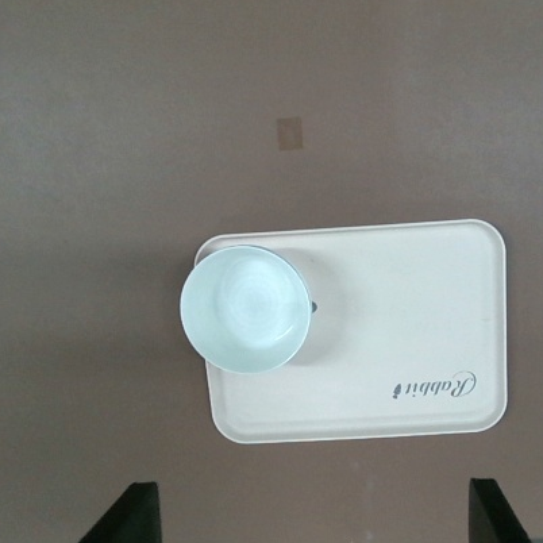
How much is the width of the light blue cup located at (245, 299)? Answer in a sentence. The light blue cup located at (245, 299) is approximately 11.9 centimetres in width.
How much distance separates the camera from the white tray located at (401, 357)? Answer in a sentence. Looking through the camera, the white tray located at (401, 357) is about 53.8 centimetres away.
